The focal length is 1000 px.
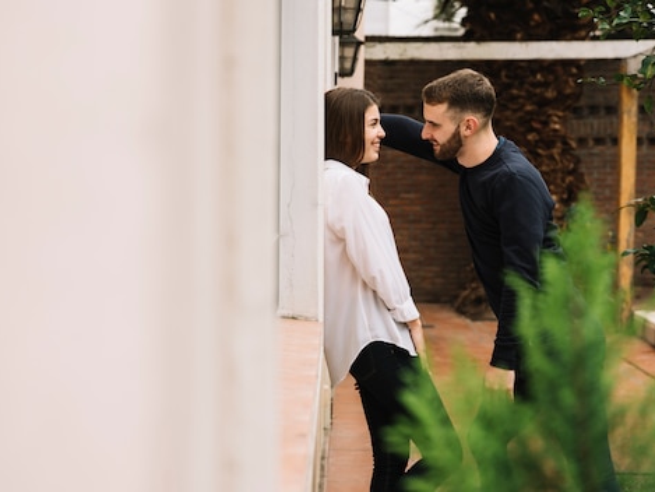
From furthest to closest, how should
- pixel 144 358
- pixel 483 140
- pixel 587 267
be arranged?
1. pixel 483 140
2. pixel 587 267
3. pixel 144 358

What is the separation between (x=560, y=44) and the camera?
9.66m

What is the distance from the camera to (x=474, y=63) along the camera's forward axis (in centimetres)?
1136

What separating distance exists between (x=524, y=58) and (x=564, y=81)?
1.23 metres

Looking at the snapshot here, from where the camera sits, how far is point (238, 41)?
61 centimetres

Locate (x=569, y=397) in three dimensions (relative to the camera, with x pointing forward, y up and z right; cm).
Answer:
(75, -11, 18)

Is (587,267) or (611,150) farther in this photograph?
(611,150)

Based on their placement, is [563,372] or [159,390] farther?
[563,372]

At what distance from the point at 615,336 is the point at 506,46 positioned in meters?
9.23

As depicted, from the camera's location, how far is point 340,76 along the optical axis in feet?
25.2

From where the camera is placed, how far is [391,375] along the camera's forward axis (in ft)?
10.9

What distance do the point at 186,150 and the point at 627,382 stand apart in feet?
1.54

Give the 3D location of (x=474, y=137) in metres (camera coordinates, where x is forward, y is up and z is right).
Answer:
(3.38, 0.36, 0.49)

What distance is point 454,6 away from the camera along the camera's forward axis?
1613cm

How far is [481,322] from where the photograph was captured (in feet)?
34.8

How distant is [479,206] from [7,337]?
3008mm

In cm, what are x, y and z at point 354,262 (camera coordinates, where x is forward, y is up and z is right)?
(334, -5, 9)

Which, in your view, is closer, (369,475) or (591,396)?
(591,396)

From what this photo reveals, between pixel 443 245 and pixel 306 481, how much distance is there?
1017 centimetres

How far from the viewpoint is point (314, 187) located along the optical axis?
3447 millimetres

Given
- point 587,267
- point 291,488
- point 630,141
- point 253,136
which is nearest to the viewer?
point 253,136

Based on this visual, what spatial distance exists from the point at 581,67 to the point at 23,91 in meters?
11.0

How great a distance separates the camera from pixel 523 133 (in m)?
10.7
